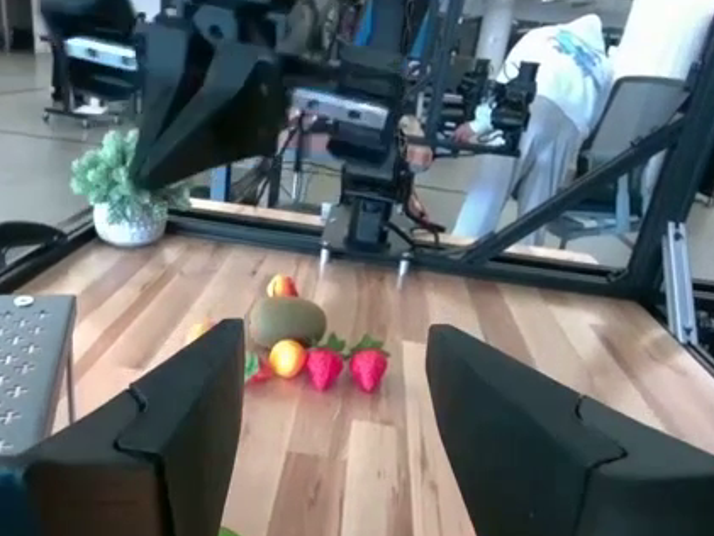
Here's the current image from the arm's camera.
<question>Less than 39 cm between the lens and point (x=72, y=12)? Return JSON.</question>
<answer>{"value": true}</answer>
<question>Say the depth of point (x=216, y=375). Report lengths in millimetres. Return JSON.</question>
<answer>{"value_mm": 79}</answer>
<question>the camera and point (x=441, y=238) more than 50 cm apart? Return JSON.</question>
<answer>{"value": true}</answer>
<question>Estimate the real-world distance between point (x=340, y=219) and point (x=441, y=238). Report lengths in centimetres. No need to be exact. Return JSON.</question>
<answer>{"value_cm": 16}</answer>
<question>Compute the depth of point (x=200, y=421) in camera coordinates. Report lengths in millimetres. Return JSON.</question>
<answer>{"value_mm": 70}</answer>
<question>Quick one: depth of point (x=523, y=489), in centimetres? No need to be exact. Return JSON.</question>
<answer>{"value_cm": 8}</answer>
